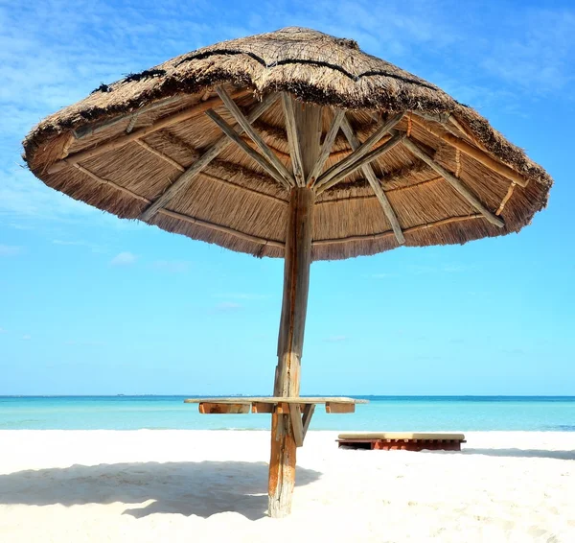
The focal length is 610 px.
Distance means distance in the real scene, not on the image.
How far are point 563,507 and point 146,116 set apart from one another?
3804 mm

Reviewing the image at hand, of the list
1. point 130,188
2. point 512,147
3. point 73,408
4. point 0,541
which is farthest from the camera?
point 73,408

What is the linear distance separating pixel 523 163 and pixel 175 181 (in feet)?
9.04

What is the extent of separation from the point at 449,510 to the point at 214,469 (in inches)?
106

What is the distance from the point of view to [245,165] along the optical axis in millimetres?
5516

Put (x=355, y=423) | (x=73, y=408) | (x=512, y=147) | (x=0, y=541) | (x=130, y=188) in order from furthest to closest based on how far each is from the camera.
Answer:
(x=73, y=408), (x=355, y=423), (x=130, y=188), (x=512, y=147), (x=0, y=541)

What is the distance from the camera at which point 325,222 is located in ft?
19.5

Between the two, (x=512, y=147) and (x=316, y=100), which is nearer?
(x=316, y=100)

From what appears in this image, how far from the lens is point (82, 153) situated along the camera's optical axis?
14.3ft

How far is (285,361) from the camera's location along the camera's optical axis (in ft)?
13.1

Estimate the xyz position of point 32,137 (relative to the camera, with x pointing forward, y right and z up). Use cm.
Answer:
(386, -162, 85)

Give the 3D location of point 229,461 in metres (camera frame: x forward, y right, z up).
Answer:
(6.64, -0.63, -2.08)

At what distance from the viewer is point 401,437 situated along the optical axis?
848cm

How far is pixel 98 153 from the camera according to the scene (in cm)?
439

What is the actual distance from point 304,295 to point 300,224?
0.51m

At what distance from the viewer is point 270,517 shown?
3707 mm

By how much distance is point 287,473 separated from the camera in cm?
375

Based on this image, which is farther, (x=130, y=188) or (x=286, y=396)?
(x=130, y=188)

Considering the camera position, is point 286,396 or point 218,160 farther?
point 218,160

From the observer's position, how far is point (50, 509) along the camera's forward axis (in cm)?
391

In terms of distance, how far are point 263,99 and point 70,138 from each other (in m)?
1.34

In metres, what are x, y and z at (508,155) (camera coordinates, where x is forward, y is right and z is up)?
(3.94, 1.43, 0.75)

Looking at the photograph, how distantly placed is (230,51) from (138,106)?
0.62m
